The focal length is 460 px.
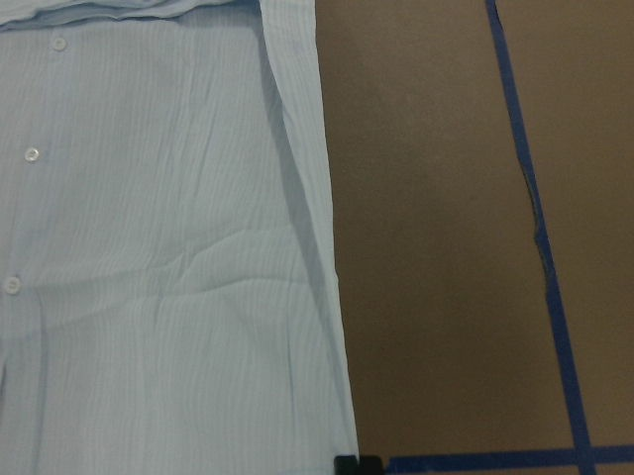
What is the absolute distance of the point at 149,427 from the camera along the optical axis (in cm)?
29.6

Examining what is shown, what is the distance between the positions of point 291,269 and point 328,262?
0.090 feet

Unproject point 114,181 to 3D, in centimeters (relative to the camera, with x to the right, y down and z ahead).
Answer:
(-15.9, -4.3, 35.8)

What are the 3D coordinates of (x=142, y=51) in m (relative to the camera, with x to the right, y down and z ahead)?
(-0.153, -0.161, 0.398)

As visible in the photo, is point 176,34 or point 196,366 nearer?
point 196,366

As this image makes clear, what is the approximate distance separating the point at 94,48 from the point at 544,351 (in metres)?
0.43

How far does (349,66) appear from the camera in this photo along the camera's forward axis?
376mm

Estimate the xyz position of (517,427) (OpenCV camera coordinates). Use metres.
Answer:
(0.123, 0.118, 0.282)

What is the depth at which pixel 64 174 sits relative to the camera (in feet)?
1.20

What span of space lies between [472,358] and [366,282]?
84 mm

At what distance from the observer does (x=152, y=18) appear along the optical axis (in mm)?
410

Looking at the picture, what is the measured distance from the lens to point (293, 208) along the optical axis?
1.111 ft

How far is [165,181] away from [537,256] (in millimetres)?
277

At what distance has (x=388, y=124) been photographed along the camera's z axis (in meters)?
0.36

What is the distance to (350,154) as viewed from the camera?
1.150 feet

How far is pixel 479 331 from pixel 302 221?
143 mm

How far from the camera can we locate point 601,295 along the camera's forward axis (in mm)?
302

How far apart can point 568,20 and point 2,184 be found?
18.80 inches

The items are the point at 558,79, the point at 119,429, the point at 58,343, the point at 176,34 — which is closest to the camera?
the point at 119,429

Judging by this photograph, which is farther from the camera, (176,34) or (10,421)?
(176,34)

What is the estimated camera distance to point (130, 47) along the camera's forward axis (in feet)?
1.32

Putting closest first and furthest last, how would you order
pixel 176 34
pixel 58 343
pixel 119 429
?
pixel 119 429 → pixel 58 343 → pixel 176 34

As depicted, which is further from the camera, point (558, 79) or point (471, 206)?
point (558, 79)
